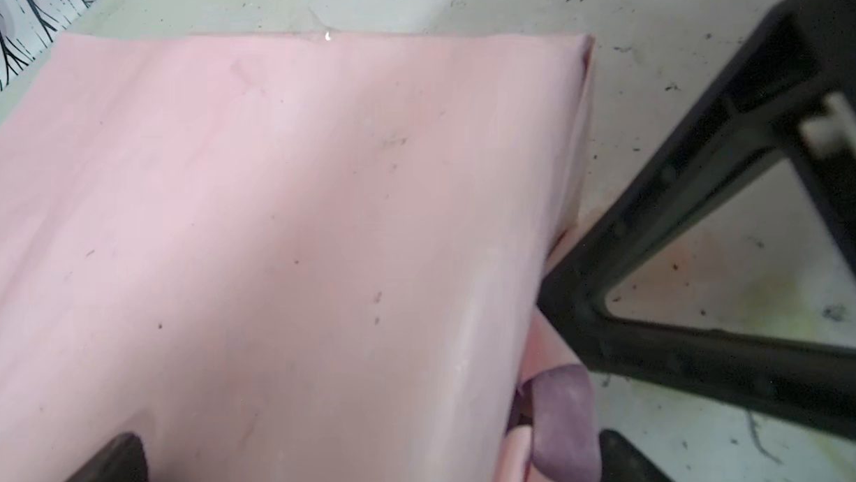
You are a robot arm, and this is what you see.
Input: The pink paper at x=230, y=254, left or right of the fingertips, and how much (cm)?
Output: left 3.2 cm
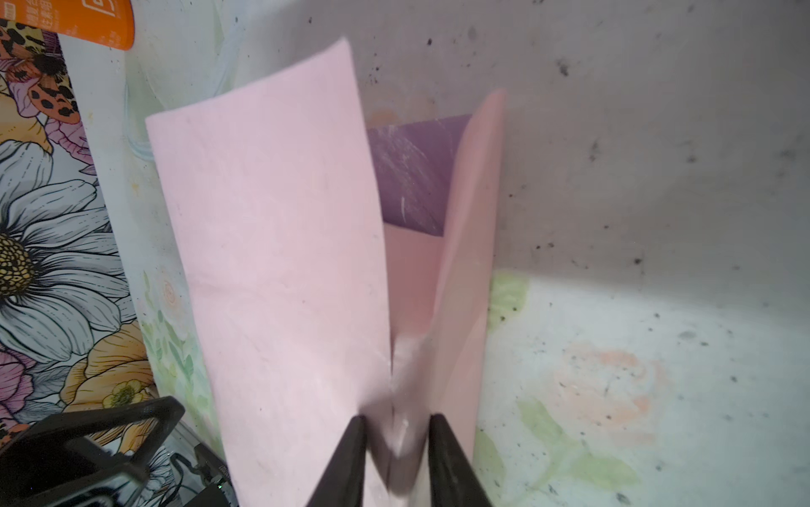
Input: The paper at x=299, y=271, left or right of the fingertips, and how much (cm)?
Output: left 2.9 cm
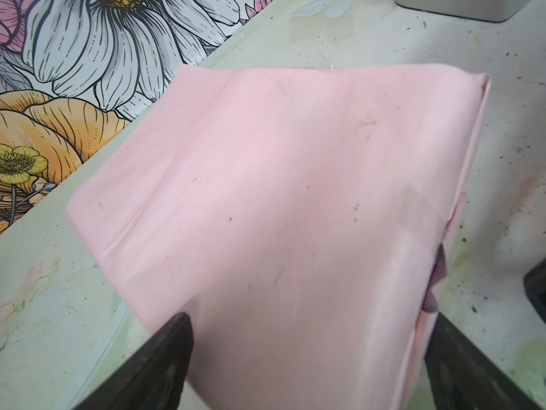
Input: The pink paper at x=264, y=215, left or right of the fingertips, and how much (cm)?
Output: left 1.7 cm
